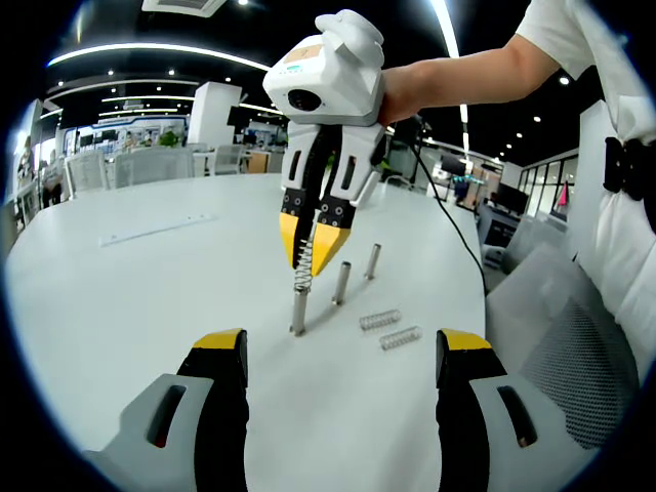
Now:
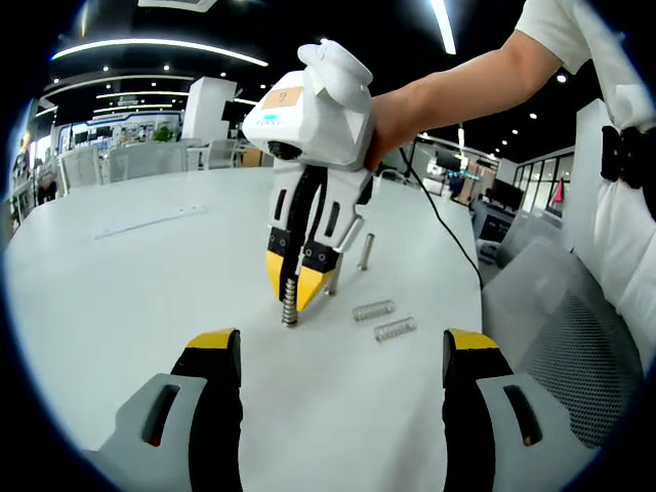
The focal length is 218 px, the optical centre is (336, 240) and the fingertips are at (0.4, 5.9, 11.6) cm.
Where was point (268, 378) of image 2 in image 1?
[275, 384]
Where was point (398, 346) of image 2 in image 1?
[403, 355]
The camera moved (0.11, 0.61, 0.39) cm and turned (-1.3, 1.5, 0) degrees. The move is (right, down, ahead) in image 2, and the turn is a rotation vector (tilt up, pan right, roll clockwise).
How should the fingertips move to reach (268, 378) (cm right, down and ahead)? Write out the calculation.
Same point in image 1: (275, 384)
Lens distortion: too large to triangulate
Estimated depth ≈ 14.4 cm
Right of the camera ≈ -5.6 cm
Down from the camera ≈ 11.3 cm
Offset = (right, down, depth) − fingertips = (-5.6, 11.3, 14.4) − (0.4, 5.9, 11.6) = (-6.0, 5.4, 2.8) cm
Between the fingers? no
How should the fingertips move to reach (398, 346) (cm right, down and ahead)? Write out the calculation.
Same point in image 1: (403, 355)
Lens distortion: too large to triangulate
Estimated depth ≈ 20.4 cm
Right of the camera ≈ 6.5 cm
Down from the camera ≈ 11.3 cm
Offset = (right, down, depth) − fingertips = (6.5, 11.3, 20.4) − (0.4, 5.9, 11.6) = (6.1, 5.4, 8.8) cm
Between the fingers? no
